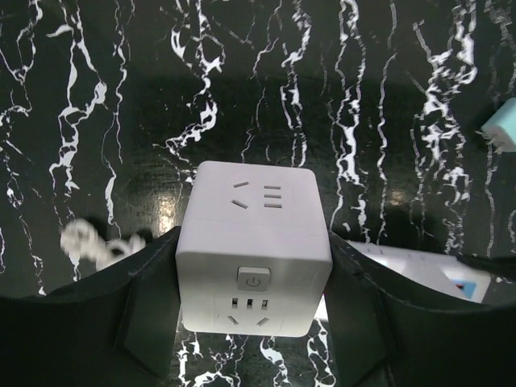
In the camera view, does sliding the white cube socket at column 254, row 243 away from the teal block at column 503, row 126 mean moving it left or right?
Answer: Left
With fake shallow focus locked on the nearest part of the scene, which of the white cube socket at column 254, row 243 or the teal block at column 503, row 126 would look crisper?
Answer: The white cube socket
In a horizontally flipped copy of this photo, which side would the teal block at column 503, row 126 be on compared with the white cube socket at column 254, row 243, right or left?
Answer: Left
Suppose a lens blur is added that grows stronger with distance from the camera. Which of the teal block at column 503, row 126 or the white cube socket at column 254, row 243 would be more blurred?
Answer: The teal block
